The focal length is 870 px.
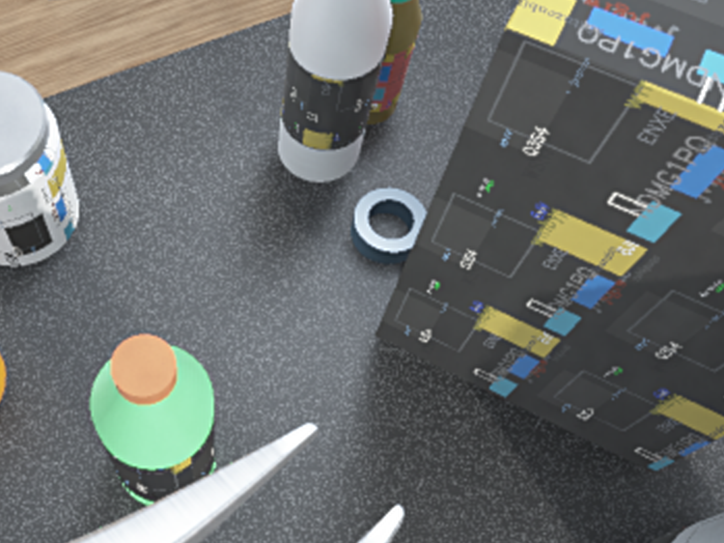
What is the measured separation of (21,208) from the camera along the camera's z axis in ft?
1.68

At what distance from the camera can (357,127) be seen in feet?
1.95

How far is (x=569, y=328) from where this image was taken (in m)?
0.48

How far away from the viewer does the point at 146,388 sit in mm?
375

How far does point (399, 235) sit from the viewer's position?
2.058ft

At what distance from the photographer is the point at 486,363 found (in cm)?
55.2
